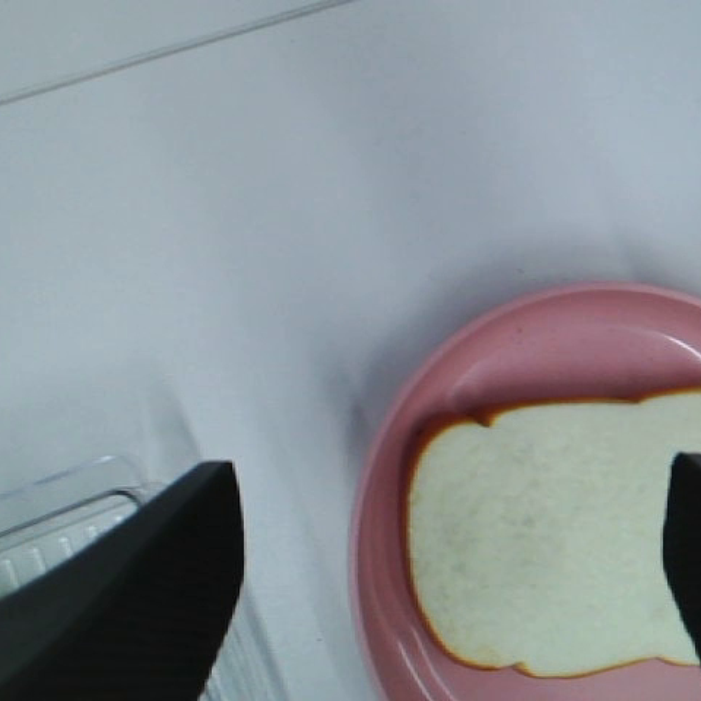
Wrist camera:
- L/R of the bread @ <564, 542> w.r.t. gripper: Right.
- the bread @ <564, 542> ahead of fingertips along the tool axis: 12.3 cm.
